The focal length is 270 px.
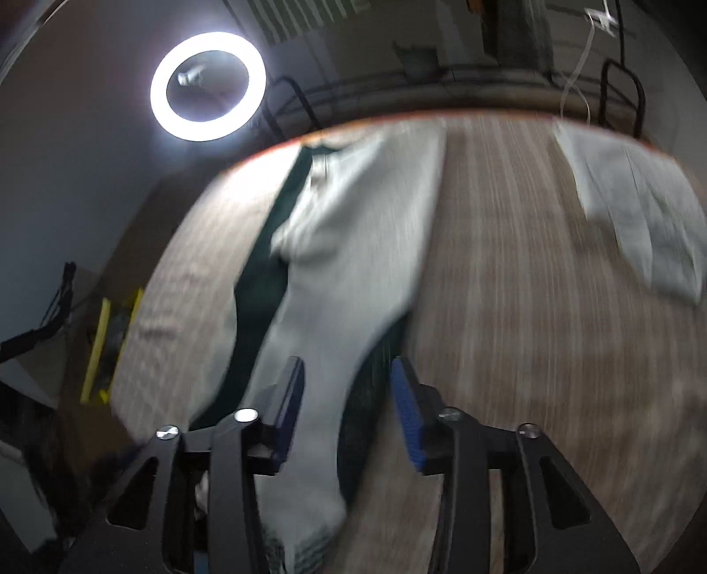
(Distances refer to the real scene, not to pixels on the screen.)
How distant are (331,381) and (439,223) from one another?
183mm

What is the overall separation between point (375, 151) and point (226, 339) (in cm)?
32.1

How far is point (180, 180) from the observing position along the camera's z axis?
1815 millimetres

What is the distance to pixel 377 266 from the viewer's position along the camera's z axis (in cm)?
25.7

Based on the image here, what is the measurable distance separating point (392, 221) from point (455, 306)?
11.9cm

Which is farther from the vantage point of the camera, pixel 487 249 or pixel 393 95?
pixel 393 95

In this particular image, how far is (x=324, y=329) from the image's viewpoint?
9.59 inches

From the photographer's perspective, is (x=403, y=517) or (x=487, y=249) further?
(x=487, y=249)

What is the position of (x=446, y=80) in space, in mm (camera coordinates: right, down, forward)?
(335, -738, 668)

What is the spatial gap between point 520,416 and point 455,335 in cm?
8.3

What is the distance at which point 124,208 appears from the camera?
5.922ft

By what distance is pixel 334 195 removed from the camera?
33.4 centimetres

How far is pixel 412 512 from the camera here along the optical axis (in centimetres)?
14.3

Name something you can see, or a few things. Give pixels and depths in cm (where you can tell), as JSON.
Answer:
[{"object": "garment", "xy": [353, 247], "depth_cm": 28.1}, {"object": "folded white cloth", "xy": [640, 220]}, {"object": "ring light", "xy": [207, 86]}]

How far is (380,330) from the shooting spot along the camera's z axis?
224 millimetres

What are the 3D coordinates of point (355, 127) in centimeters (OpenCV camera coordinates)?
(1.2, -31.7, 44.2)

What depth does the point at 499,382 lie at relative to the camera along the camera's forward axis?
0.559 feet

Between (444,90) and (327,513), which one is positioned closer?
(327,513)
